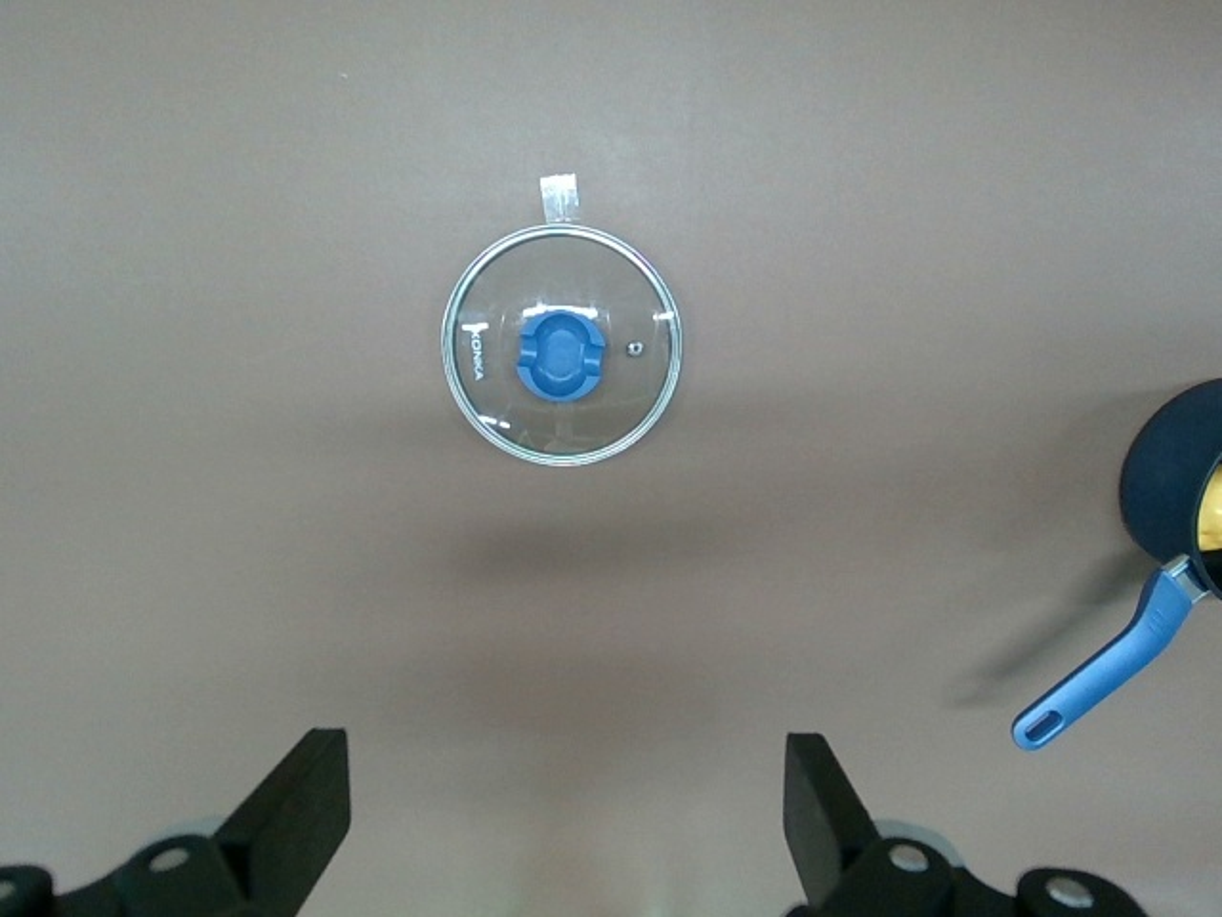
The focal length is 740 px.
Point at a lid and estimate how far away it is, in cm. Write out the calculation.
Location: (564, 346)
Edge pixels: (481, 254), (641, 434)
Size in pixels = sqrt((641 - 481)^2 + (434 - 254)^2) = 241 px
Physical size: about 17.0 cm
Distance = focal length * physical size / size in pixels = 740 * 17.0 / 241 = 52.2 cm
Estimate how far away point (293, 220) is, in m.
0.50
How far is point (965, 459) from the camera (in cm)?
56.4
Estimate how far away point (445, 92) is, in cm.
48.8
